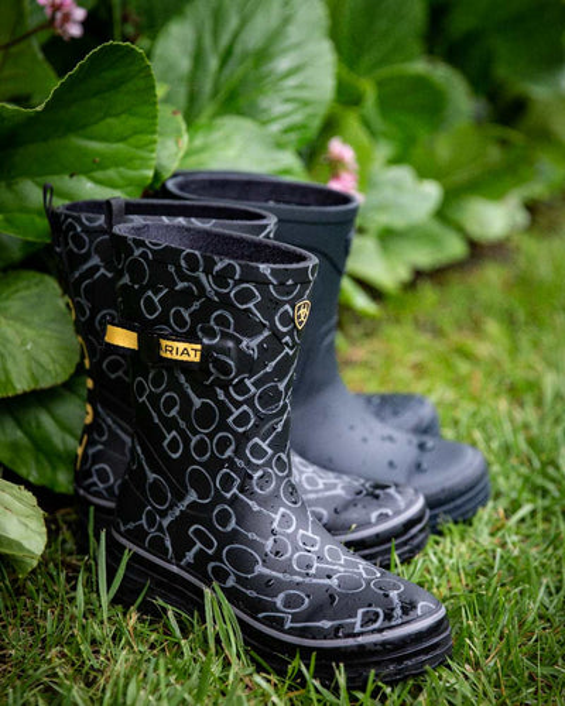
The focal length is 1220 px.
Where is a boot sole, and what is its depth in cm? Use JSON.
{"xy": [274, 643], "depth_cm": 77.1}
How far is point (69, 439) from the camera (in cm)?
93.3
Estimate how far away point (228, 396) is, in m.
0.77
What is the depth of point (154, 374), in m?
0.79
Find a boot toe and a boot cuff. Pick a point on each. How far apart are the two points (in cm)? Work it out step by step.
Boot toe: at (365, 511), depth ≈ 87.4 cm
Boot cuff: at (211, 253), depth ≈ 79.3 cm
Offset across the image ≈ 20.7 cm
Depth offset = 87.4 - 79.3 = 8.1 cm
Total distance = √(offset across the image² + depth offset²) = √(20.7² + 8.1²) = 22.2 cm
